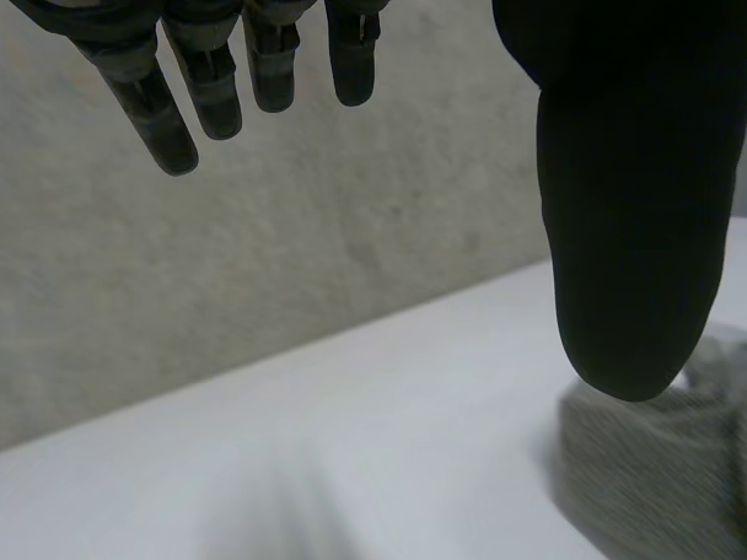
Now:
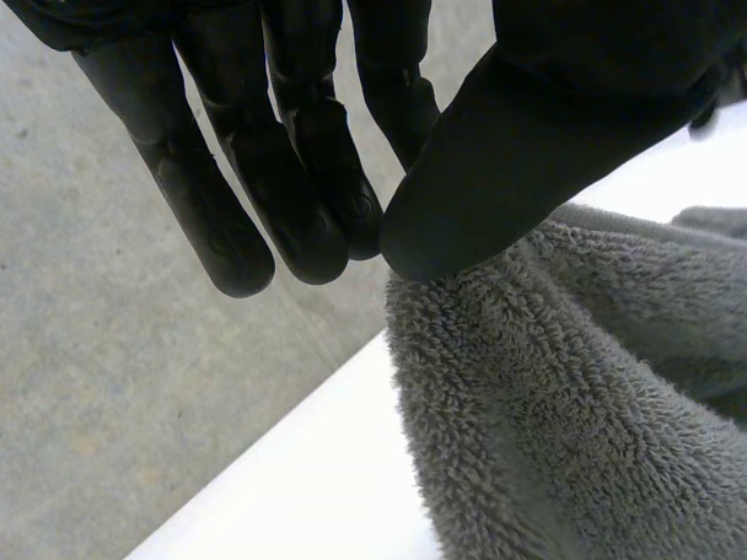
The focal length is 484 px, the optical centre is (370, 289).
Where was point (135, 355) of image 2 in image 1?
[181, 235]
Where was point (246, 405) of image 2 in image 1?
[262, 324]
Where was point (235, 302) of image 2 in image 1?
[290, 223]
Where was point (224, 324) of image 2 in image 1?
[272, 240]
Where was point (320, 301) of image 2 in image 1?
[369, 252]
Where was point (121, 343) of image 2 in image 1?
[172, 218]
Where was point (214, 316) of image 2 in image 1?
[266, 228]
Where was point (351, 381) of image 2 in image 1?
[370, 341]
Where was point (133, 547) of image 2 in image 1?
[112, 409]
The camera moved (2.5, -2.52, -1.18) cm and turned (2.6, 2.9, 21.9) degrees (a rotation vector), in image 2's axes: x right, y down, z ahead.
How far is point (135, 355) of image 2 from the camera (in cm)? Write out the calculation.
Match in image 1: (181, 235)
Lens distortion: small
Without the rotation = (181, 235) rotated by (-2.6, -2.9, -21.9) degrees = (150, 336)
Shift in y = 336 - 355 = -19 px
Pixels from centre = 336 - 289 = 47 px
Depth = (focal length · move down - pixels from centre · move ahead) / shift = (484 · (-2.52) - 47 · (-1.18)) / (-19) = (-1219.68 - (-55.46)) / (-19) = -1164.22 / (-19) = 61.3 cm
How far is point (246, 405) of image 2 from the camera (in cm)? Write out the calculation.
Match in image 1: (262, 324)
Lens distortion: small
Without the rotation = (262, 324) rotated by (-2.6, -2.9, -21.9) degrees = (261, 389)
Shift in y = 389 - 405 = -16 px
Pixels from centre = 389 - 289 = 100 px
Depth = (focal length · move down - pixels from centre · move ahead) / shift = (484 · (-2.52) - 100 · (-1.18)) / (-16) = (-1219.68 - (-118)) / (-16) = -1101.68 / (-16) = 68.9 cm
